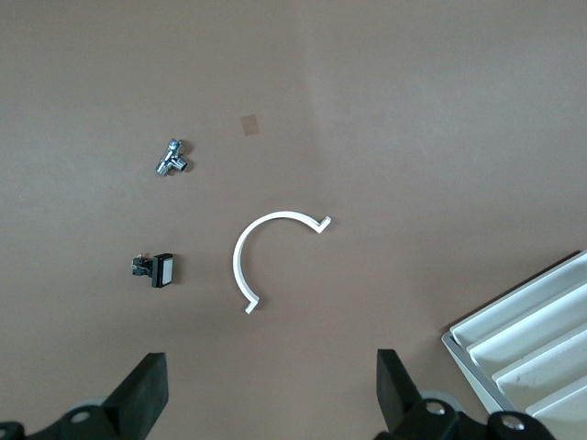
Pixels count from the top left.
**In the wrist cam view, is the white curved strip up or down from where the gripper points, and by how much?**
up: 4.2 cm

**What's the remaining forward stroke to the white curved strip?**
39.9 cm

